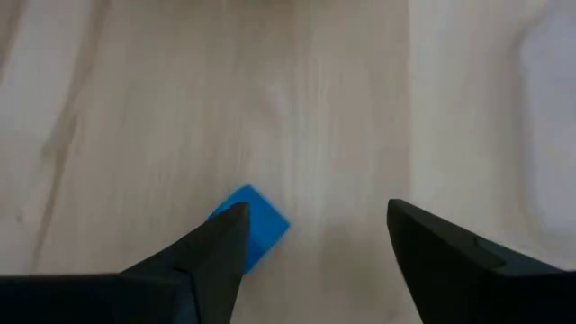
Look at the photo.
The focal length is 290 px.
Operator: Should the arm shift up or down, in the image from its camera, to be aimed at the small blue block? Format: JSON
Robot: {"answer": "down"}
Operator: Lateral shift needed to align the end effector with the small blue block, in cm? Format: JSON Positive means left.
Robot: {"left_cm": 2.2}
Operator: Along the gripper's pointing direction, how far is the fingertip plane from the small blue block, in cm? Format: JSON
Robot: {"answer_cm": 3.2}
